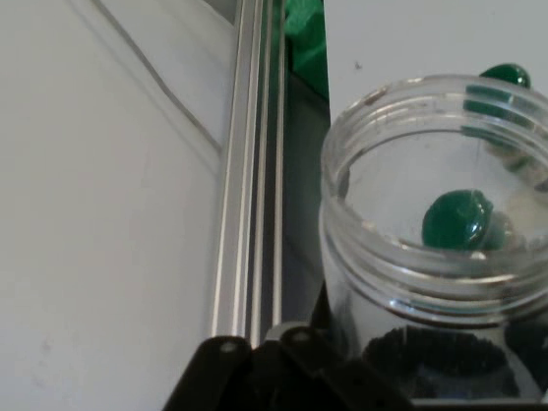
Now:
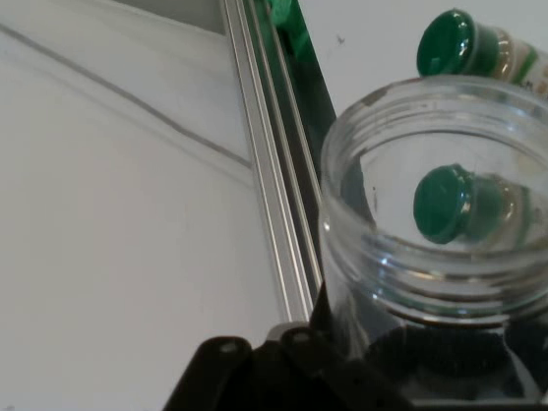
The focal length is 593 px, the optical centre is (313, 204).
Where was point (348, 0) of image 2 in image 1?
[377, 33]
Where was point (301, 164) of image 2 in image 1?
[273, 166]
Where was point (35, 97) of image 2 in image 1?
[39, 5]
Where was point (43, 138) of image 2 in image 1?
[34, 46]
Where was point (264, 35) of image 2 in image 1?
[272, 39]
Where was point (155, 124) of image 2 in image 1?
[144, 77]
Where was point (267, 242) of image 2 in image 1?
[215, 226]
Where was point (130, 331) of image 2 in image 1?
[58, 262]
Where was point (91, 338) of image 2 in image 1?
[17, 254]
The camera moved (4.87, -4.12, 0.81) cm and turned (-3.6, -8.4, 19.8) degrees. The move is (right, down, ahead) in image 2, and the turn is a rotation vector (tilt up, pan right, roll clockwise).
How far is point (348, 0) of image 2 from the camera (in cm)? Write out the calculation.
Match in image 1: (377, 33)
Lens distortion: small
Without the rotation = (377, 33) rotated by (3.6, 8.4, -19.8) degrees = (396, -39)
Shift in x = 396 - 348 = 48 px
Pixels from centre = 396 - 313 = 83 px
Depth = (focal length · move right - pixels from centre · move ahead) / shift = (593 · 4.87 - 83 · 0.81) / 48 = (2887.91 - 67.23) / 48 = 2820.68 / 48 = 58.8 cm
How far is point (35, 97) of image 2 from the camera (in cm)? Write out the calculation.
Match in image 1: (39, 5)
Lens distortion: small
Without the rotation = (39, 5) rotated by (3.6, 8.4, -19.8) degrees = (79, 64)
Shift in x = 79 - 35 = 44 px
Pixels from centre = 79 - 313 = -234 px
Depth = (focal length · move right - pixels from centre · move ahead) / shift = (593 · 4.87 - (-234) · 0.81) / 44 = (2887.91 - (-189.54)) / 44 = 3077.45 / 44 = 69.9 cm
